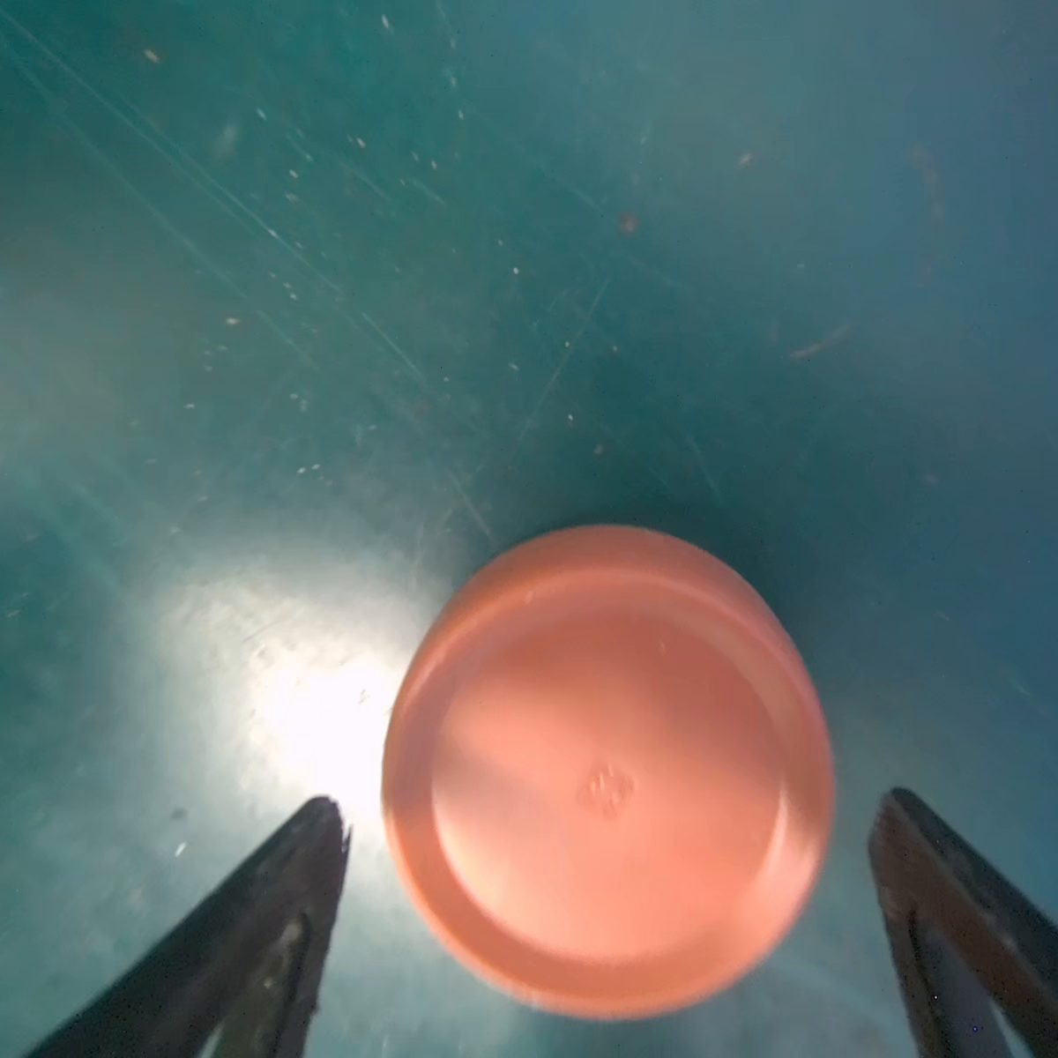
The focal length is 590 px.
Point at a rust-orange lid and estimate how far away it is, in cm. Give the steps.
Pixel: (607, 765)
Edges: (391, 845), (817, 703)
Apparent size = √((817 - 391)² + (845 - 703)²) = 449 px
Actual size ≈ 7.7 cm
Depth = focal length · actual size / apparent size = 590 · 7.7 / 449 = 10.1 cm
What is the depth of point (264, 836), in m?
0.13
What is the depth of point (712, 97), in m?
0.11
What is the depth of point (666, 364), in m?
0.12
